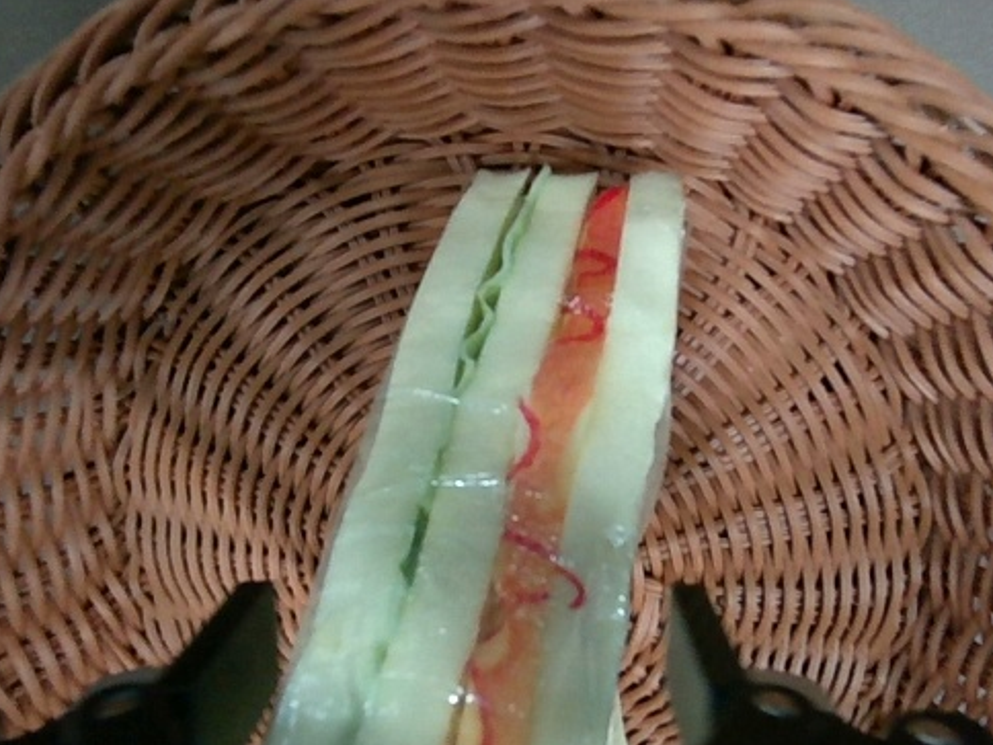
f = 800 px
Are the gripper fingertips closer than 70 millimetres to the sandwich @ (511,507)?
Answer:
Yep
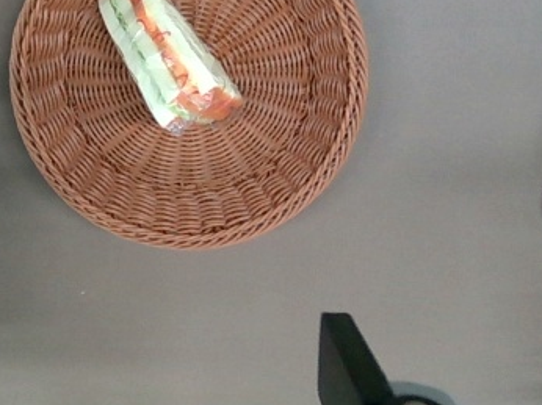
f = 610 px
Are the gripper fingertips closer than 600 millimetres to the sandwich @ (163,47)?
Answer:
Yep
